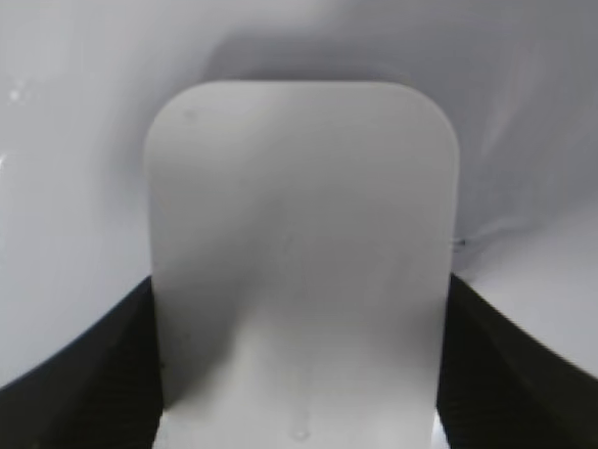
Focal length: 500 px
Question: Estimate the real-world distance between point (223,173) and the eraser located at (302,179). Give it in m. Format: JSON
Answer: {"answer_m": 0.016}

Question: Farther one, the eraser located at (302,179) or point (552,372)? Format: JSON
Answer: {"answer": "eraser located at (302,179)"}

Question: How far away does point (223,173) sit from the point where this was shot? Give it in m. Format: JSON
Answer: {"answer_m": 0.101}

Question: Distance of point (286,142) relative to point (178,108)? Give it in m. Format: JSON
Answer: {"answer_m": 0.022}

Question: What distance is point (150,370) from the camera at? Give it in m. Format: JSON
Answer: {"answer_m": 0.102}

